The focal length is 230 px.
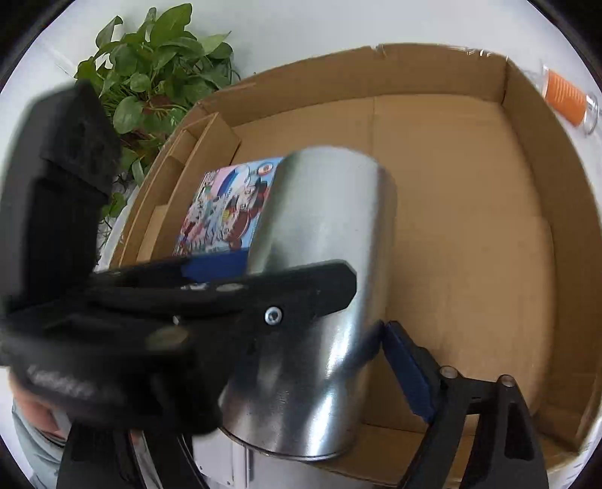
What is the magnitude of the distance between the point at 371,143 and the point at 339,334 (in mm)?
219

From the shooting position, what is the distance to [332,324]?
87 mm

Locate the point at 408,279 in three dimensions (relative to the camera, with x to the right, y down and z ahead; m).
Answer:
(0.082, 0.019, 0.167)

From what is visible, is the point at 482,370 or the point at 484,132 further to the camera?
the point at 484,132

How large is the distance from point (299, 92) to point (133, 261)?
1.084 ft

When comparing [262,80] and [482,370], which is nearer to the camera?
[482,370]

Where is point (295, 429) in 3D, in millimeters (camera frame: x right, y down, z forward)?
(-3, 71, 74)

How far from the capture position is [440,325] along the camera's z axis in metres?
0.144

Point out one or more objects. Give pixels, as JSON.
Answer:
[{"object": "white table", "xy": [301, 22]}, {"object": "leafy potted plant", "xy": [158, 63]}]

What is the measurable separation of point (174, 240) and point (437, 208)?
28.2 cm

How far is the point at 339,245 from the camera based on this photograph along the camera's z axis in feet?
0.307

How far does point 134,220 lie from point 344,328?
0.952ft

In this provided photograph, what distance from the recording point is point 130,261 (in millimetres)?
233

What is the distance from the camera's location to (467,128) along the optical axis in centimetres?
18.6

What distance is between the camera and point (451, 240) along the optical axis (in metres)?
0.162

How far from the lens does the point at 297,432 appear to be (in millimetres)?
74

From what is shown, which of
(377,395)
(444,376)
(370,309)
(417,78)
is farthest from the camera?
(417,78)

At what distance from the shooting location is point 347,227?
96 mm
